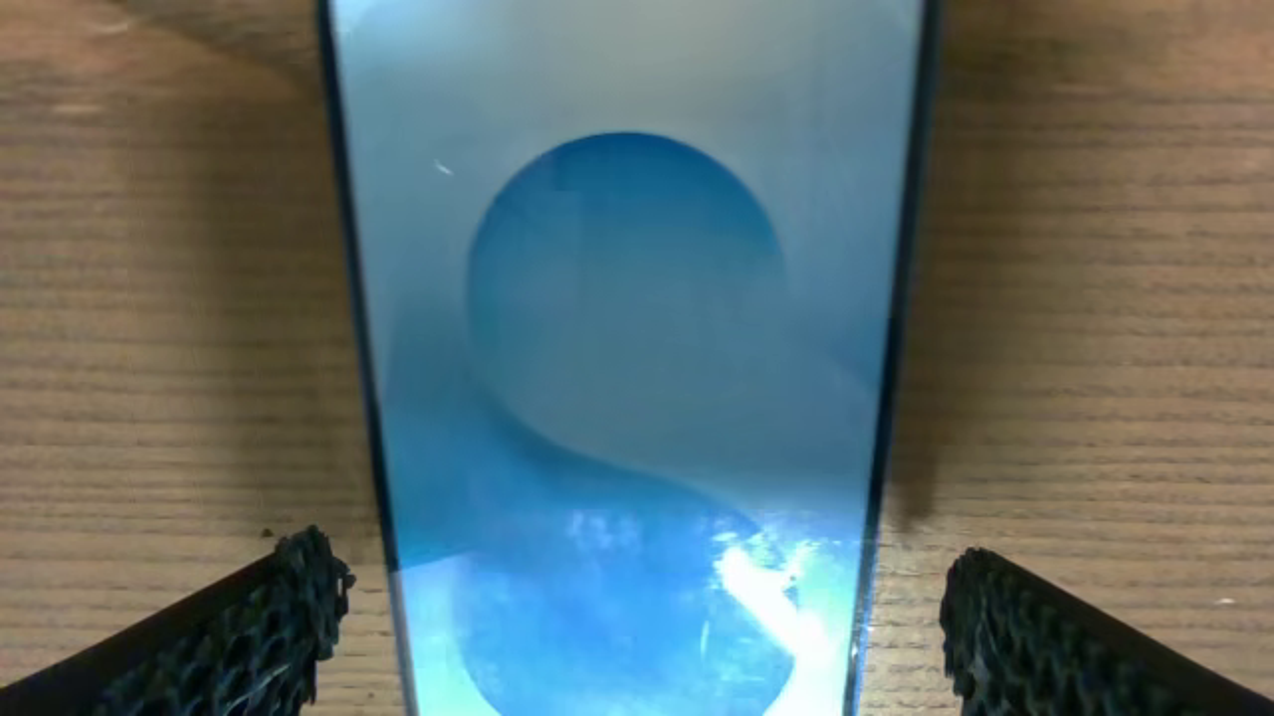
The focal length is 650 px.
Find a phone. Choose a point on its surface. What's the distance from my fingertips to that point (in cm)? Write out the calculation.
Where the fingertips would meet: at (635, 587), depth: about 9.5 cm
Phone: at (630, 166), depth: about 8.7 cm
Ahead = object depth - fingertip depth = 8.7 - 9.5 = -0.8 cm
Right of the fingertips: about -0.1 cm
Down from the fingertips: about -6.0 cm
Total distance = sqrt(ahead^2 + right^2 + down^2) = sqrt((-0.8)^2 + (-0.1)^2 + (-6.0)^2) = 6.1 cm
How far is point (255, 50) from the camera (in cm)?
8.8
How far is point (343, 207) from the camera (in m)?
0.09
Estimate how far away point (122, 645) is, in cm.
6.6
